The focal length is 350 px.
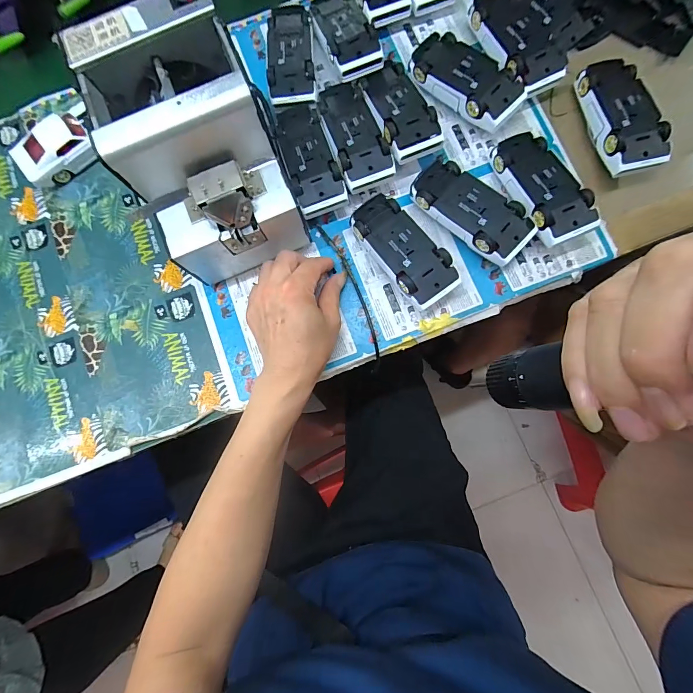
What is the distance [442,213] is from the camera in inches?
14.05

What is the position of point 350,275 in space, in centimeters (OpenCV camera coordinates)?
(0.4, -7.6, 37.7)

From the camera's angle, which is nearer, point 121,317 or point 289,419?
point 289,419

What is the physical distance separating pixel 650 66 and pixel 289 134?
415mm

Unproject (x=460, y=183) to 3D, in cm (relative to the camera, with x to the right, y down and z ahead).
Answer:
(11.6, -16.6, 35.5)

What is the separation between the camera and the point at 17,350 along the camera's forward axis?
0.394m

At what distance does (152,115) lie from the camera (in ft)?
0.846

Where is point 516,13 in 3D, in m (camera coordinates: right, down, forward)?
(0.184, -0.359, 0.378)

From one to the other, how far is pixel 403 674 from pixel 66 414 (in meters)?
0.410

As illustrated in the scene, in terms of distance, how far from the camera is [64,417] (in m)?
0.381

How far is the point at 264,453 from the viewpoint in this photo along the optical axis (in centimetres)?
30.6

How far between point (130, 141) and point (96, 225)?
0.650 ft

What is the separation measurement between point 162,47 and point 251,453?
1.108 feet

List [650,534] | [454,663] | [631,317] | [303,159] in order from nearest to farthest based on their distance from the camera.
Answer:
[631,317]
[650,534]
[454,663]
[303,159]

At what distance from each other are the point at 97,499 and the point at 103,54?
118.6cm

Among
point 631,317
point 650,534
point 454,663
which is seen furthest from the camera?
point 454,663

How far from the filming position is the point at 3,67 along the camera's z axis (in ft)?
1.470

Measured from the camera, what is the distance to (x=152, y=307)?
0.390m

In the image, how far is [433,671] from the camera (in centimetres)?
27.7

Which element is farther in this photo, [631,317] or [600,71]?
[600,71]

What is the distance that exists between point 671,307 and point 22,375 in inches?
21.25

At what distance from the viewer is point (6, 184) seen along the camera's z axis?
42.2 centimetres

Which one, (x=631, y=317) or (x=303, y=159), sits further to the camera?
(x=303, y=159)
